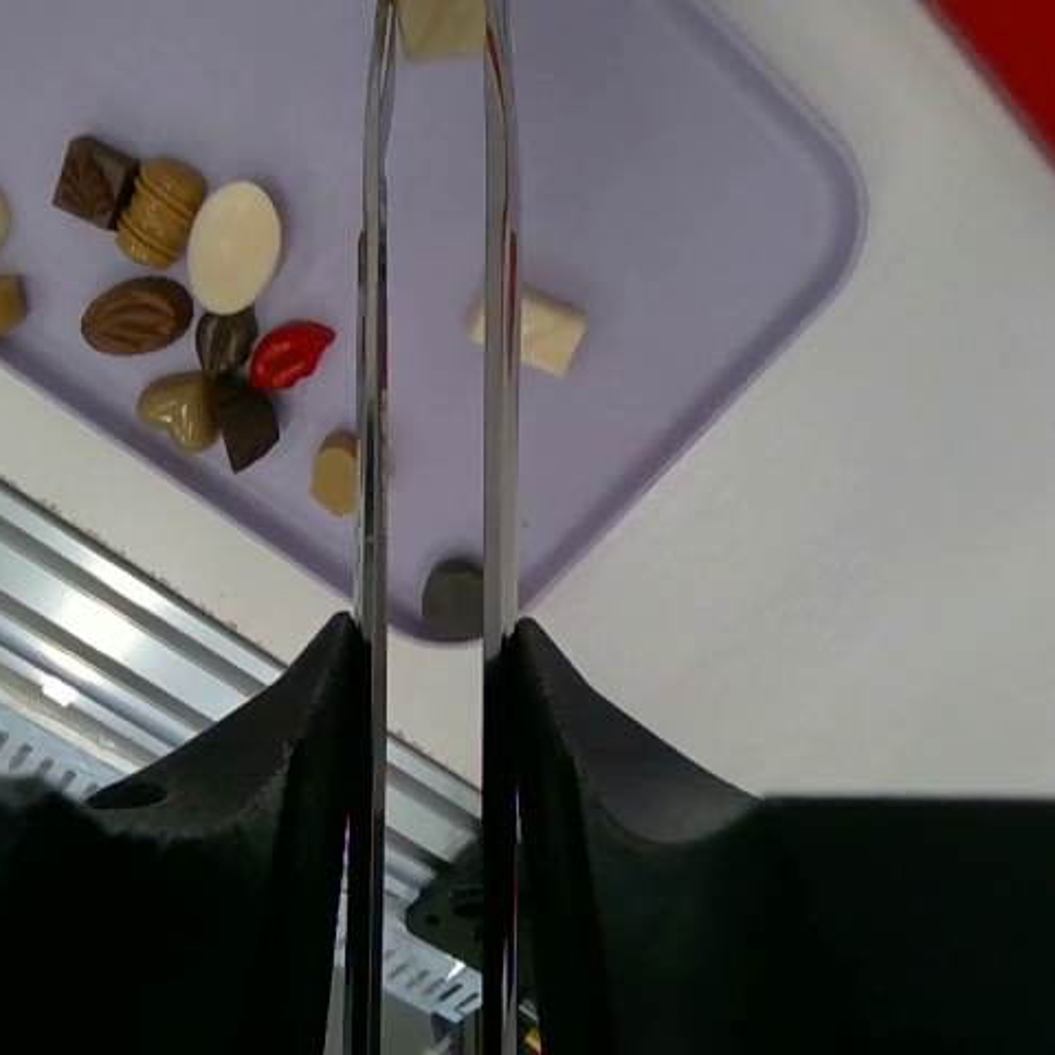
From this photo, how wide is the dark chocolate at (451, 605)?
That'd be about 2.2 cm.
The dark chocolate at (451, 605) — real length?
Approximately 3.1 cm.
Can you estimate how far the lilac tray at (695, 207) is from the dark chocolate at (451, 605)?
They're about 15.9 cm apart.
